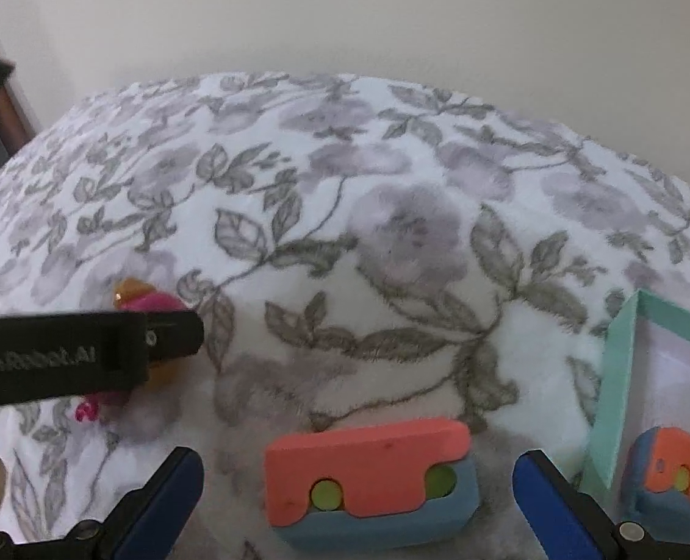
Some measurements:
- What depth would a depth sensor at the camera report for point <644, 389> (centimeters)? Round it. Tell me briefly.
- The depth is 13 cm.
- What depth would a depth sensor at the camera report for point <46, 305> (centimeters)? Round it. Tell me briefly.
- The depth is 20 cm.
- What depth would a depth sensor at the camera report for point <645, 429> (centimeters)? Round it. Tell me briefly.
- The depth is 12 cm.
